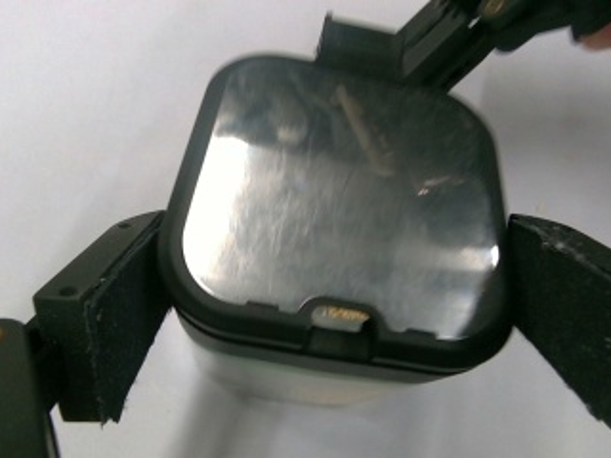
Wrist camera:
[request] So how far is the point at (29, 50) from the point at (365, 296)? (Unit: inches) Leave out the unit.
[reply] 9.0
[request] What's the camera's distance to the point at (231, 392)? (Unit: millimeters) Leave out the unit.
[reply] 151
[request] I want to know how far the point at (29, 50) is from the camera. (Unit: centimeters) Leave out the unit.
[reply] 20.8
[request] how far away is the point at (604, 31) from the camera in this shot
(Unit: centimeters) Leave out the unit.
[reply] 13.3
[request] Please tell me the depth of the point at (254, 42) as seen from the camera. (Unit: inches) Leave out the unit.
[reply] 9.3
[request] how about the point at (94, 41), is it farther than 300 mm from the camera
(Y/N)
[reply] N
